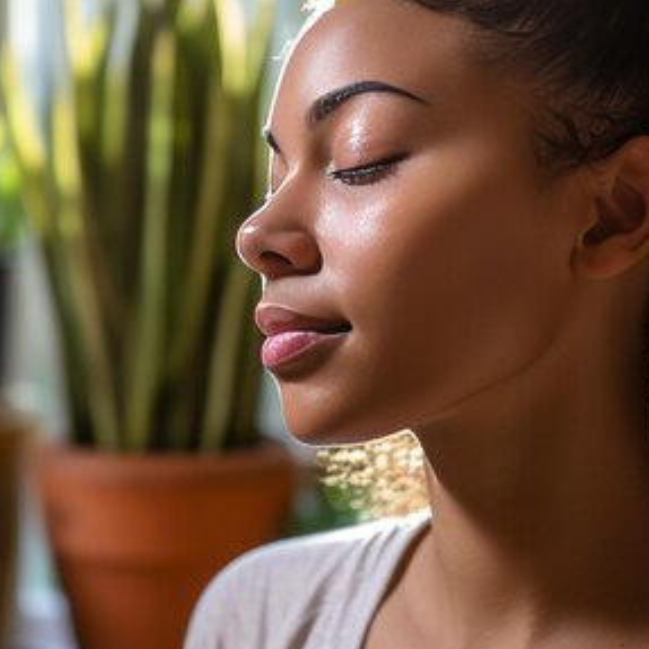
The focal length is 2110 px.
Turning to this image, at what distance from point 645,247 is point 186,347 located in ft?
3.55

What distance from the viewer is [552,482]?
4.10 feet

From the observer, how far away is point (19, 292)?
2738 mm

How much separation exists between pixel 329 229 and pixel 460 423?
0.46ft

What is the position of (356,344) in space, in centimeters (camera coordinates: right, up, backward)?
(2, -1, -118)

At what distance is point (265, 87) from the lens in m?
2.35

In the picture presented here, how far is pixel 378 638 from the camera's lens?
1364mm

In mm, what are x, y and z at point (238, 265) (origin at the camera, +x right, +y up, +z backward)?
(-90, 62, -2217)

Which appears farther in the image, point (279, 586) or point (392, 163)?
point (279, 586)

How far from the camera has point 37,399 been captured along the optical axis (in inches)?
110

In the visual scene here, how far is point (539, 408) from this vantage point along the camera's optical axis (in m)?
1.24

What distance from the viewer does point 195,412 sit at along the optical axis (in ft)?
7.54

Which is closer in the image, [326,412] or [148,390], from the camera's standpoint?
[326,412]

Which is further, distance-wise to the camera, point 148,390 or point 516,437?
point 148,390

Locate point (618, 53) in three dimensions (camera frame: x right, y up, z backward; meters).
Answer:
(0.17, 0.16, -1.22)

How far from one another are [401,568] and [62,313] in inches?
38.0

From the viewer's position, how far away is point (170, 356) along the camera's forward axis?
7.46 ft

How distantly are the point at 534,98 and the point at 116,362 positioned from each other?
1.15 metres

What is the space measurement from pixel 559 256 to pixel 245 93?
3.54 ft

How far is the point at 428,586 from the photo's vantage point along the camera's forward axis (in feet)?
4.45

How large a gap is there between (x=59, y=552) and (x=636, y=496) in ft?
3.88

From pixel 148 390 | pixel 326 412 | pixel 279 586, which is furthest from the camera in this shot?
pixel 148 390

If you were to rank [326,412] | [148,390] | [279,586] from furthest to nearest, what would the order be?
[148,390], [279,586], [326,412]
